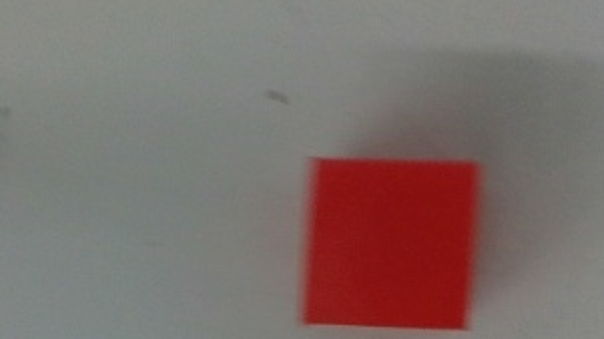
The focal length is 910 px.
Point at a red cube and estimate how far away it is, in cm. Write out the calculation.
Pixel: (390, 207)
Edges: (387, 326), (394, 162)
Size in pixels = √((394 − 387)² + (326 − 162)²) = 164 px
Real size ≈ 4.8 cm
Depth = focal length × real size ÷ size in pixels = 910 × 4.8 ÷ 164 = 26.6 cm
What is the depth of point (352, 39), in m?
0.311
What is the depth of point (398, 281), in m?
0.265
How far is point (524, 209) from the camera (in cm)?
30.8
